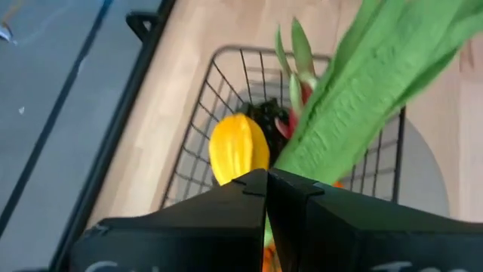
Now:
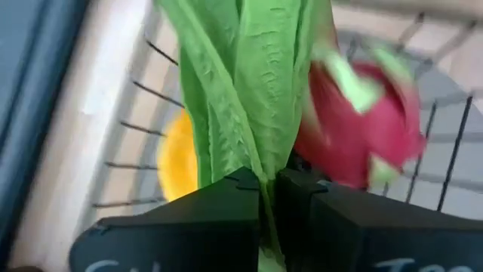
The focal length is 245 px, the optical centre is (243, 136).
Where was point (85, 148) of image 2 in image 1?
[138, 176]
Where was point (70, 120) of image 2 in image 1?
[126, 157]
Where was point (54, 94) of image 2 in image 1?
[115, 139]
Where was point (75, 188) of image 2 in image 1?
[129, 207]
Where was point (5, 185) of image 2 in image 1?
[73, 209]
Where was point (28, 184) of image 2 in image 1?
[90, 208]
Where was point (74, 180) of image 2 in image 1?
[128, 201]
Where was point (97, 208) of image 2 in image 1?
hidden
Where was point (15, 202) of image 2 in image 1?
[79, 223]
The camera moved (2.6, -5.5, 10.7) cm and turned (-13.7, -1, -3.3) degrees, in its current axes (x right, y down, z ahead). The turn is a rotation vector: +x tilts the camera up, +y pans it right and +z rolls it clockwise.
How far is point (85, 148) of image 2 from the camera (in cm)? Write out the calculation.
Match in image 1: (138, 176)
Lens distortion: small
Without the rotation = (138, 176) rotated by (13.7, 1, 3.3) degrees = (143, 111)
Parallax in x = 143 − 85 = 58 px
Pixels from centre = 143 − 243 = -100 px
Depth = (focal length × move right − pixels from centre × move ahead) ÷ parallax = (245 × 2.6 − (-100) × 10.7) ÷ 58 = (637 − (-1070)) ÷ 58 = 1707 ÷ 58 = 29.4 cm
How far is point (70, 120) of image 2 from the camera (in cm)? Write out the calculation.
Match in image 1: (126, 157)
Lens distortion: small
Without the rotation = (126, 157) rotated by (13.7, 1, 3.3) degrees = (131, 91)
Parallax in x = 131 − 70 = 61 px
Pixels from centre = 131 − 243 = -112 px
Depth = (focal length × move right − pixels from centre × move ahead) ÷ parallax = (245 × 2.6 − (-112) × 10.7) ÷ 61 = (637 − (-1198.4)) ÷ 61 = 1835.4 ÷ 61 = 30.1 cm
